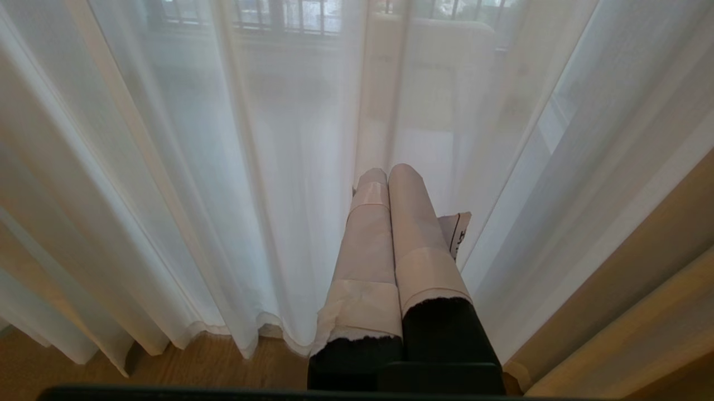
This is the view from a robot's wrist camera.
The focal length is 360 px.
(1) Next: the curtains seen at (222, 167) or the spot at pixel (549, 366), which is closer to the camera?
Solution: The curtains seen at (222, 167)
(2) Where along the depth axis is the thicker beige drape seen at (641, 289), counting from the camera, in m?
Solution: 0.570 metres
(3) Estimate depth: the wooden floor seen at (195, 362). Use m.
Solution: 1.075 metres
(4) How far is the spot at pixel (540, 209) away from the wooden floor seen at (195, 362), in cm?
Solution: 104.2 centimetres
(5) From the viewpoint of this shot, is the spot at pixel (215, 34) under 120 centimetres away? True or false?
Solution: True
